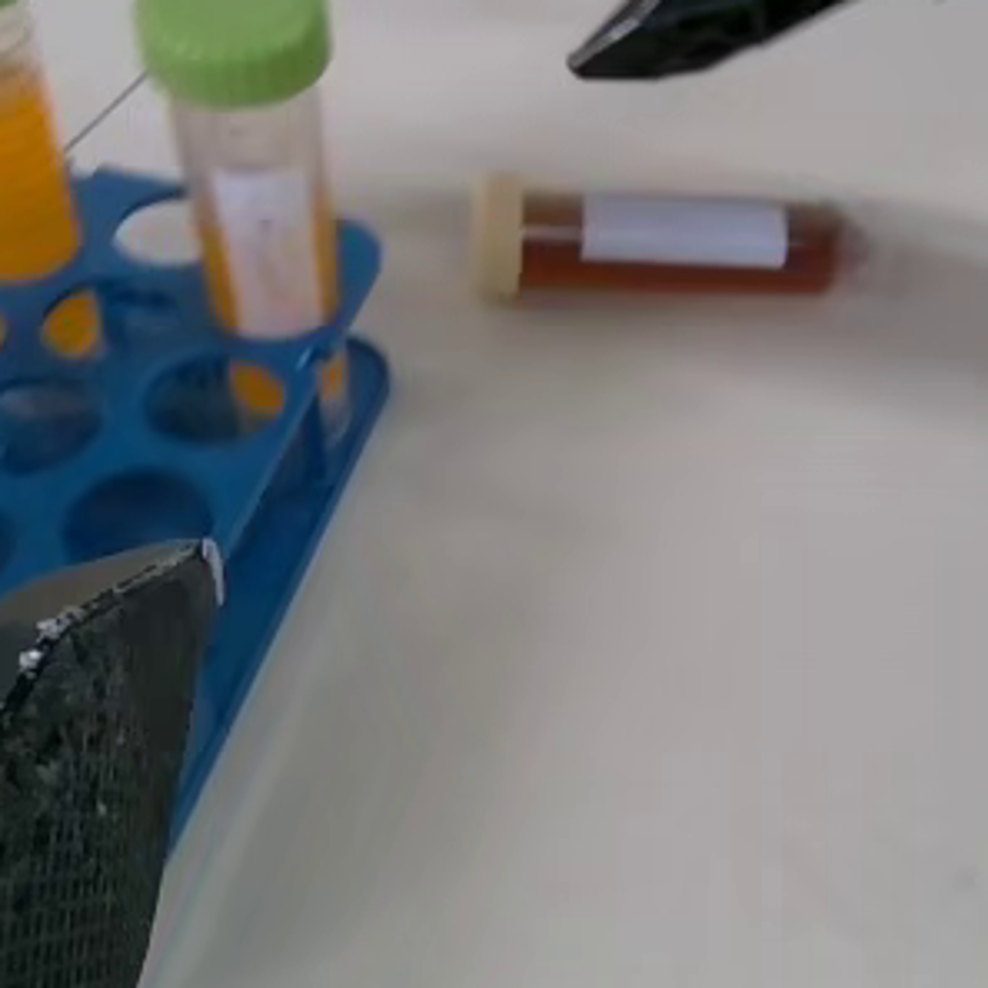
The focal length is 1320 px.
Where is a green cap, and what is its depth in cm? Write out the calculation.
Pixel: (234, 18)
Edge pixels: (138, 29), (327, 29)
Apparent size = 327 − 138 = 189 px
Actual size ≈ 3.4 cm
Depth = focal length × actual size ÷ apparent size = 1320 × 3.4 ÷ 189 = 23.7 cm
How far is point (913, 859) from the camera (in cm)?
25.7
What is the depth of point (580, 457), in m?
0.328
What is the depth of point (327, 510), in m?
0.303
